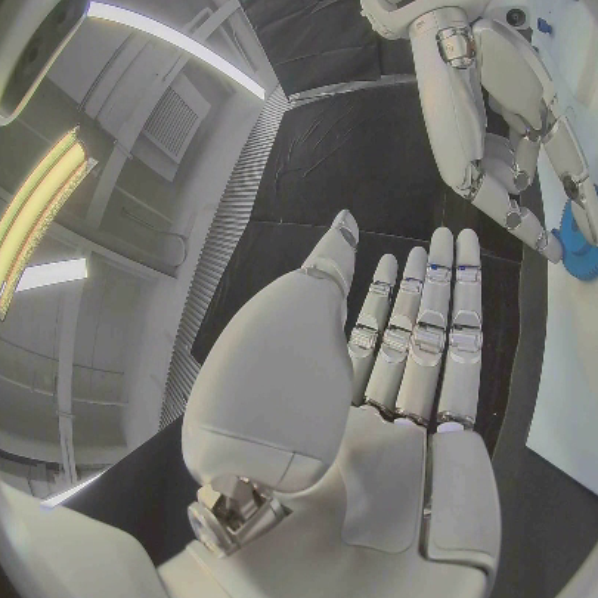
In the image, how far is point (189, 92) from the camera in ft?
4.728

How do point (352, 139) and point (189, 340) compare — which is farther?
point (189, 340)

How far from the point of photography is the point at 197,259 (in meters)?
1.550

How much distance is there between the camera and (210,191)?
1686 millimetres

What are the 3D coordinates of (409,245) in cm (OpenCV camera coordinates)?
(39.0, -15.1, 62.5)

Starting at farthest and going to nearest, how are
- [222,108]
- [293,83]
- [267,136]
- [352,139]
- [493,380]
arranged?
[222,108]
[267,136]
[293,83]
[352,139]
[493,380]

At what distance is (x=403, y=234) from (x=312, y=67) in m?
1.030

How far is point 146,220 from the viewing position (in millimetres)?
1582

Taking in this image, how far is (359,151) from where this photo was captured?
81.2 centimetres

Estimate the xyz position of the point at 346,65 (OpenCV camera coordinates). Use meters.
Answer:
(0.243, -1.083, 0.821)

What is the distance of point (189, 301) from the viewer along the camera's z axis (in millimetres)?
1512

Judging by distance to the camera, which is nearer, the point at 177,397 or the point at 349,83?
the point at 349,83

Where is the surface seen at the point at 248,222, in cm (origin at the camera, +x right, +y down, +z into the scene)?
(-31.9, -38.2, 119.8)

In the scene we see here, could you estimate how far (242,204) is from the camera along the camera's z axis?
4.270 ft

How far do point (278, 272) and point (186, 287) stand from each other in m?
1.064

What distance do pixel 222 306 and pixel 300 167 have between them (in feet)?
2.549

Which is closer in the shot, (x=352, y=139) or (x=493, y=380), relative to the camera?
(x=493, y=380)

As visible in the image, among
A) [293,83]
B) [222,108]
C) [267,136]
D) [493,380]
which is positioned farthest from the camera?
[222,108]

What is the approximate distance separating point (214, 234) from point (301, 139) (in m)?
0.868

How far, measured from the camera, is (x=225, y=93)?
1.727m

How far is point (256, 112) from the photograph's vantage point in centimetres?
157.7

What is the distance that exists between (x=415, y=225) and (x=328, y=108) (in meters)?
0.845

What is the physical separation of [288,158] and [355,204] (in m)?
0.564
